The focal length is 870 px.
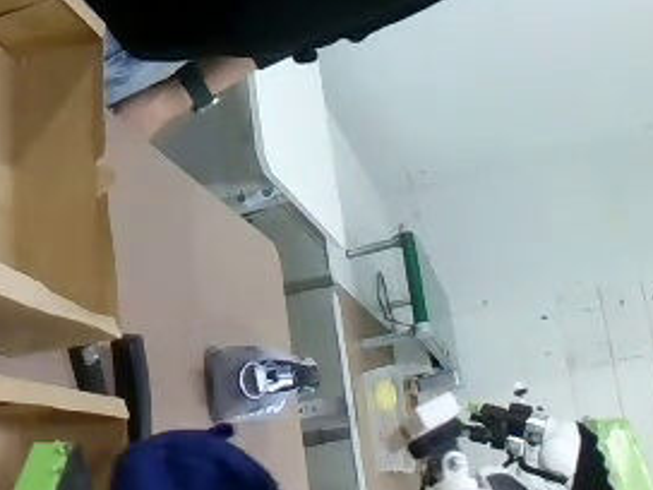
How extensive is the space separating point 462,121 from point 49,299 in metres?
3.157

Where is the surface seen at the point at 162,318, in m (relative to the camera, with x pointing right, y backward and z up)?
(-0.161, -0.844, -0.072)

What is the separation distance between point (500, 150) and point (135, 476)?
11.212 ft

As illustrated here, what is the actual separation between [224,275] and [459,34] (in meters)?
2.231

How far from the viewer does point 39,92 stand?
0.627m

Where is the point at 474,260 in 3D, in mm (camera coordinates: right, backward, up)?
(624, -3648, -67)

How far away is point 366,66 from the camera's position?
315.3 centimetres

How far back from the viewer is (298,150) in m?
1.712

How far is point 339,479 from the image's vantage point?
226.4cm

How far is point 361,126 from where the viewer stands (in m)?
3.482

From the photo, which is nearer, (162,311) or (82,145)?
(82,145)

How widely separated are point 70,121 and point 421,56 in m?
2.660

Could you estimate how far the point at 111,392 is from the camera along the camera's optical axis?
69.2cm

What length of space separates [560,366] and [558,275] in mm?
385

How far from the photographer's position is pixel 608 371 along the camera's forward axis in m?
3.370

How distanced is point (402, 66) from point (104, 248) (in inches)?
106.71

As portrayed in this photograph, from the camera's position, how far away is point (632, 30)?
10.093ft

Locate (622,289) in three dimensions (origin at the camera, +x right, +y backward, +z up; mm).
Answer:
(1227, -3467, -189)

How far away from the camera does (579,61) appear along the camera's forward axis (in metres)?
3.227
